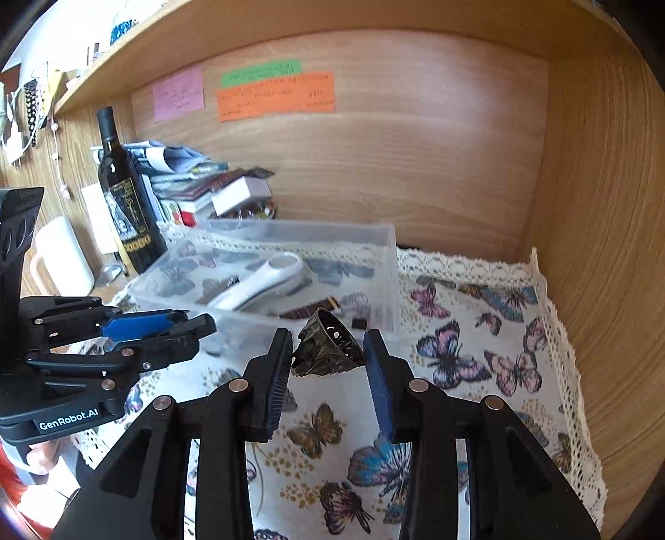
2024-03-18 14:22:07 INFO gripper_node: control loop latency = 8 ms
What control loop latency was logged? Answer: 8 ms
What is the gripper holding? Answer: A crumpled, dark metallic-looking object
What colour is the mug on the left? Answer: The mug is white.
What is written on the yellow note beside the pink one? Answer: There's no yellow note beside the pink one; the notes there are green and orange.
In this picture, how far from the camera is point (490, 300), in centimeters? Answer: 27.5
